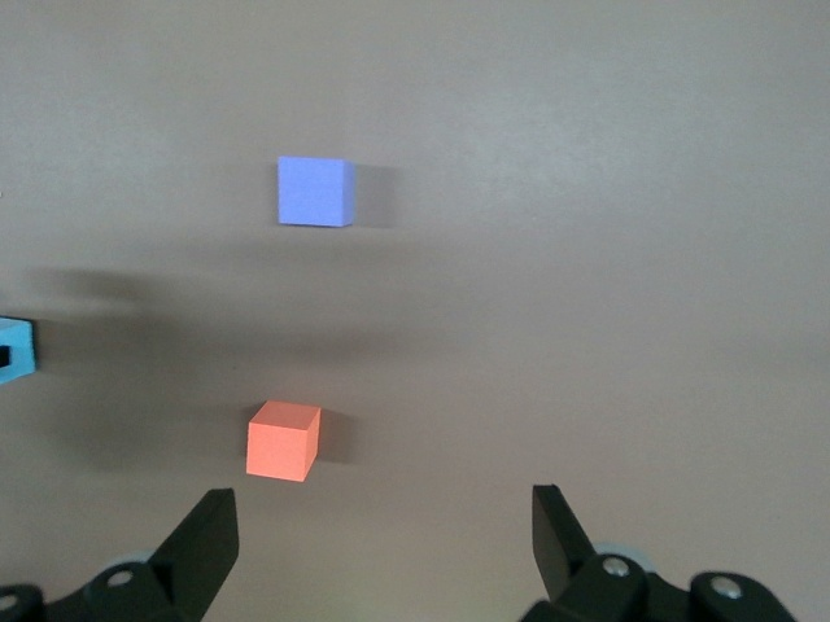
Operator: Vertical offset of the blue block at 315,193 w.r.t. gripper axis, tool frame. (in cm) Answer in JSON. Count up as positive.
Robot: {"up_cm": 13.3}
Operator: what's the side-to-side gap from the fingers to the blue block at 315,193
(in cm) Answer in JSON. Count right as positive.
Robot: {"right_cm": -7.9}
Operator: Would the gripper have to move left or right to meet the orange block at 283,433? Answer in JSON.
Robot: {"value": "left"}
